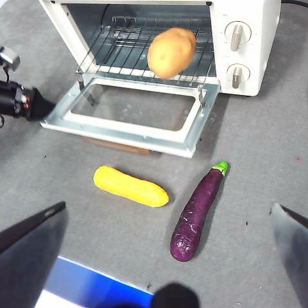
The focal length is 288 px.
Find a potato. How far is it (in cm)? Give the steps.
Pixel: (172, 52)
Endpoints: (149, 68), (194, 34)
Size in pixels = √((194 - 149)² + (68 - 34)²) = 56 px
Actual size ≈ 9.1 cm
Depth = focal length × actual size / size in pixels = 288 × 9.1 / 56 = 46.8 cm
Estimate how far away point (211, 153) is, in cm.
48.6
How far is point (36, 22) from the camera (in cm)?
81.0
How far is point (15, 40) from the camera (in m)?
0.784
